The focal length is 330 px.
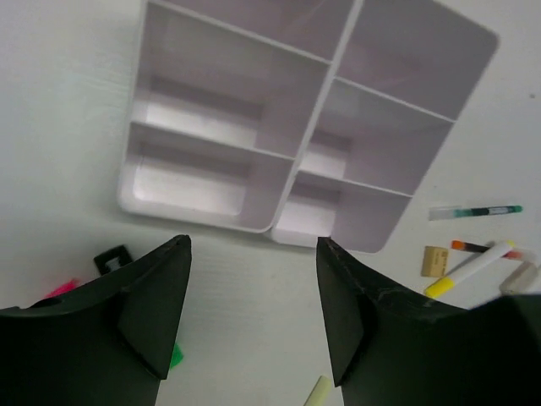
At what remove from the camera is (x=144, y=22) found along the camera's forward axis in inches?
5.86

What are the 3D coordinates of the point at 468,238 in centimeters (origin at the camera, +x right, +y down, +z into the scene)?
(24.0, 3.7, 38.5)

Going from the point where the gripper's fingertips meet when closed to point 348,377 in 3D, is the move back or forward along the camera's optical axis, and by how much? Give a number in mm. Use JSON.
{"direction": "back", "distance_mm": 59}

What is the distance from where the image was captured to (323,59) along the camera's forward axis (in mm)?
174

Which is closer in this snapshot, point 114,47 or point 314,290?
point 114,47

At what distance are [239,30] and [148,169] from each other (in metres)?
0.134

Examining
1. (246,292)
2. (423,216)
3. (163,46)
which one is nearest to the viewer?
(163,46)

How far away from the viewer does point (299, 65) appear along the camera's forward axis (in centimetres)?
18.2

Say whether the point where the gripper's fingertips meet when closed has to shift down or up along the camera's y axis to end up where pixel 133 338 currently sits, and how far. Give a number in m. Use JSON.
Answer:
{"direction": "down", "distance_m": 0.018}

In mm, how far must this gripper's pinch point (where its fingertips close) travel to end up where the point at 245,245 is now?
142

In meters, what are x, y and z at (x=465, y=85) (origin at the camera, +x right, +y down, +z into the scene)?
(0.129, -0.078, 0.211)

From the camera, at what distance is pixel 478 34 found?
19.0cm

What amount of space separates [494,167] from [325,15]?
321 millimetres

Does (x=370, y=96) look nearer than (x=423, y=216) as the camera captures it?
Yes

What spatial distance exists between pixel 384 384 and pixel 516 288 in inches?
18.03

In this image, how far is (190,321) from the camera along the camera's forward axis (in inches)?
10.96

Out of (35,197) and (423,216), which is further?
(423,216)

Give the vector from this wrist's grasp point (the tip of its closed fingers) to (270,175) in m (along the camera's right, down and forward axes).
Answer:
(0.010, -0.038, 0.085)

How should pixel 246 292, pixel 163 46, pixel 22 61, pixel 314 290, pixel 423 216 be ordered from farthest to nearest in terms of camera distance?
pixel 423 216
pixel 314 290
pixel 246 292
pixel 22 61
pixel 163 46

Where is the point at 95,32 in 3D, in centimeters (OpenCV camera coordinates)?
(-12.1, -12.5, 23.6)

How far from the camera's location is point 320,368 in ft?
1.076

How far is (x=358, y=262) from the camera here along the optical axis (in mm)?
109

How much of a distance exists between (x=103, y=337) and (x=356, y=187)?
0.202 meters

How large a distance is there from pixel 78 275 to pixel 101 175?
0.251 feet

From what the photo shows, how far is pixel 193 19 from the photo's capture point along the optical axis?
0.507ft

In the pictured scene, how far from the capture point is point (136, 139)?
19.4 centimetres

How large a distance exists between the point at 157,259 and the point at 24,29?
217 mm
